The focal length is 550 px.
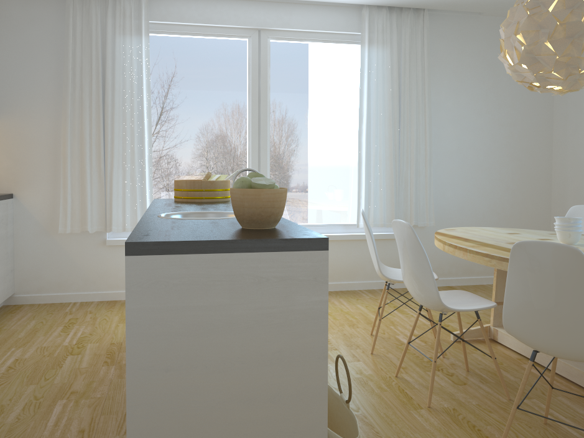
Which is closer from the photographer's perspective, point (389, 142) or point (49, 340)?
point (49, 340)

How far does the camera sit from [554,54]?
9.30 ft

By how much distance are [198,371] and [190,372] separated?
24 mm

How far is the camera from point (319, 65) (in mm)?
5204

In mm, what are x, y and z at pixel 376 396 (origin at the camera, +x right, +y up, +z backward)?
(432, -906, -2868)

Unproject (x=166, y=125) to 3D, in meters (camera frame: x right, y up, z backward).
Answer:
(-1.14, 0.84, -4.95)

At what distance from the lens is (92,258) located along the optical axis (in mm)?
4834

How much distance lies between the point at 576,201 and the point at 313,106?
2.73 meters

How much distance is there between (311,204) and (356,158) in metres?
0.63

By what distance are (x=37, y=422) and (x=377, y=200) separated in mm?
3505

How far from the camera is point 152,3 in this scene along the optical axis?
474cm

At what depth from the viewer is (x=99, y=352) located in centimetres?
352

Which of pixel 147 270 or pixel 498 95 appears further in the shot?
pixel 498 95

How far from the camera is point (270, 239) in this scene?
1.65 metres

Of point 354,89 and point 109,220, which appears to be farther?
point 354,89

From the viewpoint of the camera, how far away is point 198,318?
5.34 feet

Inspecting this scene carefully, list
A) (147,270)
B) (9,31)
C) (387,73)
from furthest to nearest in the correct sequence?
(387,73), (9,31), (147,270)

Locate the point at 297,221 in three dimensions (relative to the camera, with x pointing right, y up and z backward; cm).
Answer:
(5, -2, -529)

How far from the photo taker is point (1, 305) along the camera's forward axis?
4670 millimetres

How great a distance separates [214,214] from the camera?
266cm

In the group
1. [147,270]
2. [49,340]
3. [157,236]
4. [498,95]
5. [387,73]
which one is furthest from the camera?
[498,95]

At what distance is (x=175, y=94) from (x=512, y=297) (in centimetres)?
366

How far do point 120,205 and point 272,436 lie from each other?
11.2ft
